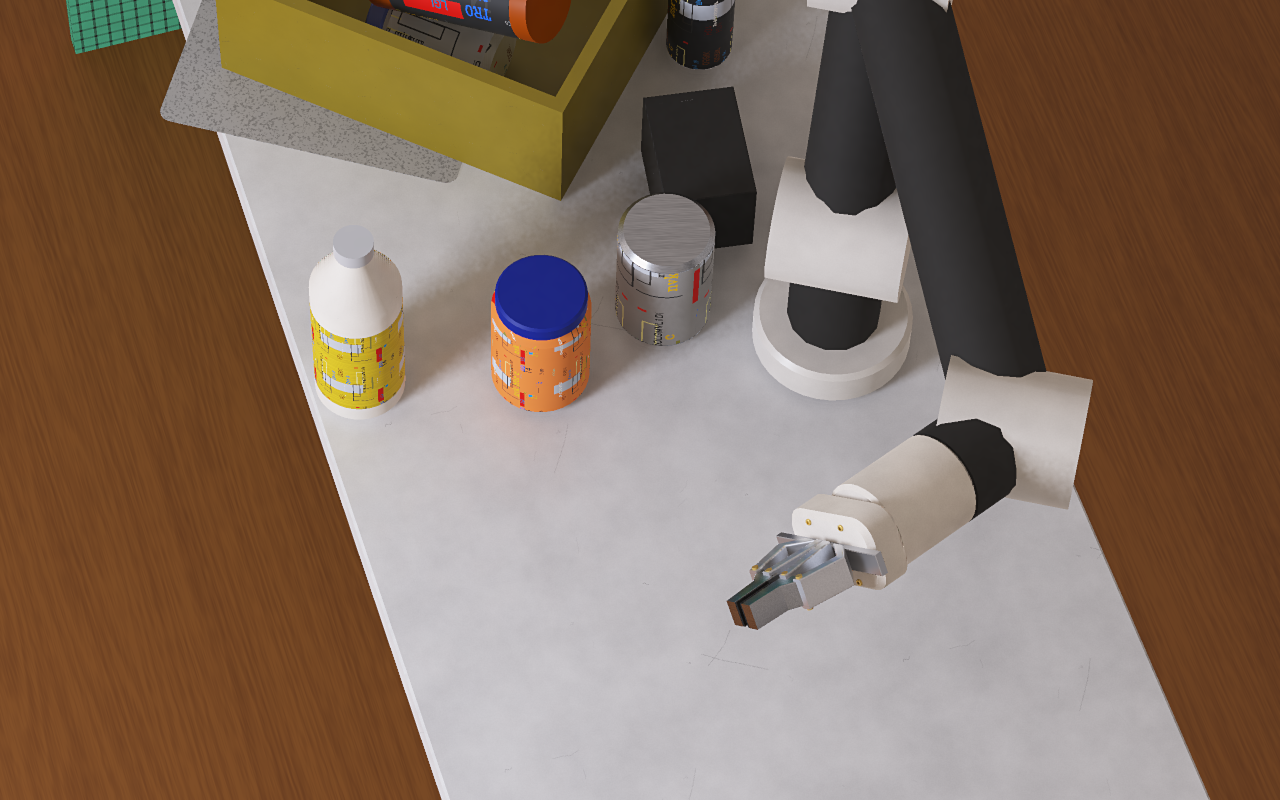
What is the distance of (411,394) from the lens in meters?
3.55

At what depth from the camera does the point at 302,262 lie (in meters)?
3.61

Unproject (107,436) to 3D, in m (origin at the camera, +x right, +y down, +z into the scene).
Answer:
(-0.508, 0.035, 4.418)

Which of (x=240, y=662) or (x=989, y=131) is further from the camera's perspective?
(x=989, y=131)

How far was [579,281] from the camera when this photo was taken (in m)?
3.47

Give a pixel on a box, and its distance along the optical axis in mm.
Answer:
(702, 158), 3583 mm

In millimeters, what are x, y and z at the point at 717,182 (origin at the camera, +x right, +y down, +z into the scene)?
(60, -168, 3572)

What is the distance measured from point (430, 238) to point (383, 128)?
0.358ft

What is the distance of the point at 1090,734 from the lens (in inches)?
134.24

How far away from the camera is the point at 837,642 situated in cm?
344.5

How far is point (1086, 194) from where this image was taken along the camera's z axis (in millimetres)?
4594

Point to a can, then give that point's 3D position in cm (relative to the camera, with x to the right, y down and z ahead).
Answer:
(664,268), at (1.8, -9.9, 348.6)

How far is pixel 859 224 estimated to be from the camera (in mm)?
3415

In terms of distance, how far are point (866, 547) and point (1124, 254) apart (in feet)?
4.83

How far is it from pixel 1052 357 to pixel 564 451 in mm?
1072

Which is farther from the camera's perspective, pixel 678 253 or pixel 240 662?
pixel 240 662

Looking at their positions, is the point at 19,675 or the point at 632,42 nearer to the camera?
the point at 632,42

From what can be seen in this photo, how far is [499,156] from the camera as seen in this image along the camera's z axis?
3.63 metres

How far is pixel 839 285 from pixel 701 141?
0.21m
